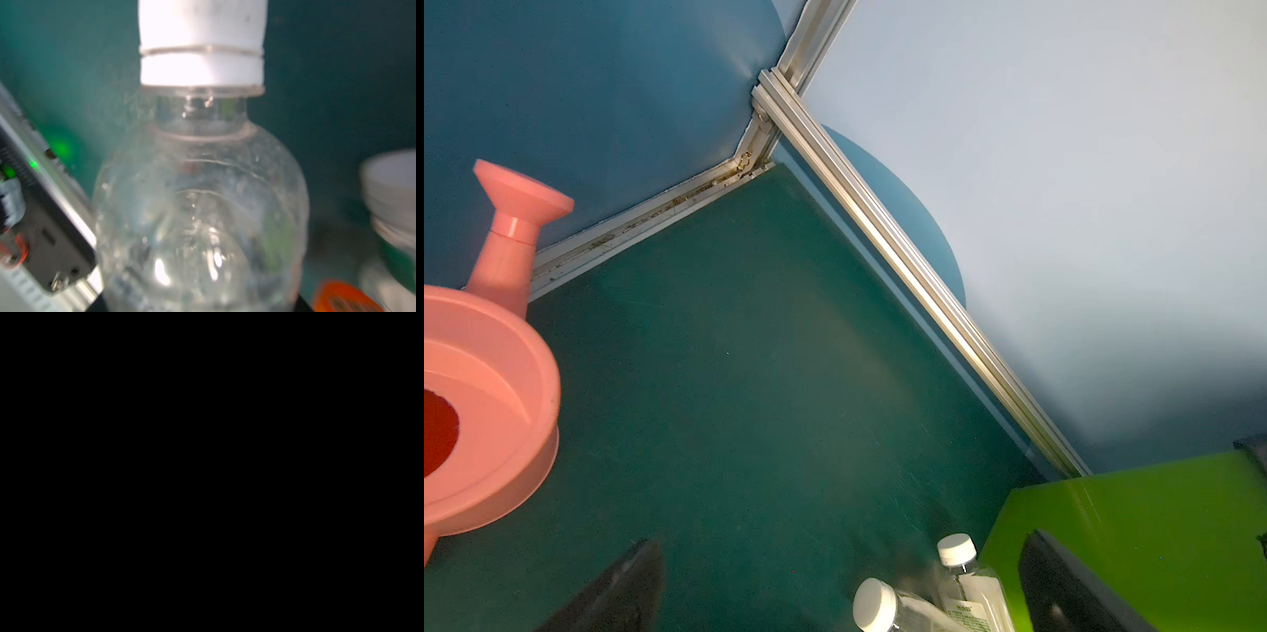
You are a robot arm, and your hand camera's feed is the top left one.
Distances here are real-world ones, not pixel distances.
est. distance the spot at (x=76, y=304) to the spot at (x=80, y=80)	19.9 centimetres.
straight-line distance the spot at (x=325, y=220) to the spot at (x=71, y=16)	19.5 centimetres.
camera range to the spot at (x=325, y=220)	12.2 centimetres.
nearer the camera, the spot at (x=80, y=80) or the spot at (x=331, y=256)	The spot at (x=80, y=80).
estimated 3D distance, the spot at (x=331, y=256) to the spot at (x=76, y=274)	19.9 centimetres.
